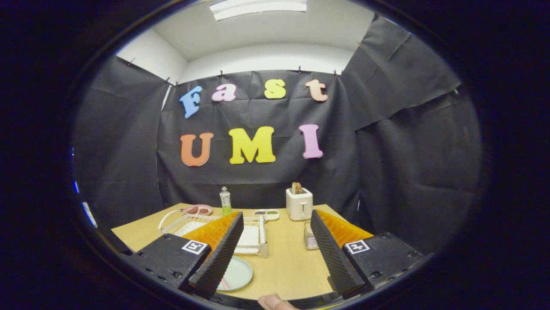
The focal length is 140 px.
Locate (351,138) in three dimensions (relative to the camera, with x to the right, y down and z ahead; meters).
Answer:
(0.607, -0.194, 1.033)

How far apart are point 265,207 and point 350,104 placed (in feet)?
4.026

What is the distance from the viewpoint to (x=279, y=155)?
3.364 ft

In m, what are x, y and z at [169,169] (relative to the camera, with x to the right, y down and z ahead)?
(-0.940, 0.109, 0.902)

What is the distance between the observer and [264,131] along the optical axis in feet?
3.414

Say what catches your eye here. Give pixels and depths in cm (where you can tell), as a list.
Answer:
- ceiling panel (258,8)
- table (288,258): 32.4 cm

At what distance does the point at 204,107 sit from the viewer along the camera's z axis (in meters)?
1.015

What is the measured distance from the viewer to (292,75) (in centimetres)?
109.8

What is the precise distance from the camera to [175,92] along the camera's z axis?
1.004 metres

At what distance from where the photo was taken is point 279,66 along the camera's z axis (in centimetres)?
112.8

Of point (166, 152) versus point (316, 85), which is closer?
point (166, 152)

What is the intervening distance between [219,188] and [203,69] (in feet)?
5.311

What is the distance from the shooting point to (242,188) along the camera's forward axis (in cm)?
97.9

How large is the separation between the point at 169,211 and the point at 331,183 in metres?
1.235

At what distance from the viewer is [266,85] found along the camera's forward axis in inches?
42.27

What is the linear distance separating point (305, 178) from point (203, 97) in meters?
1.216

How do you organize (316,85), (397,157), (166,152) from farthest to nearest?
1. (316,85)
2. (166,152)
3. (397,157)

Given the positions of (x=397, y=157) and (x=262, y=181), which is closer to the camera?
(x=397, y=157)
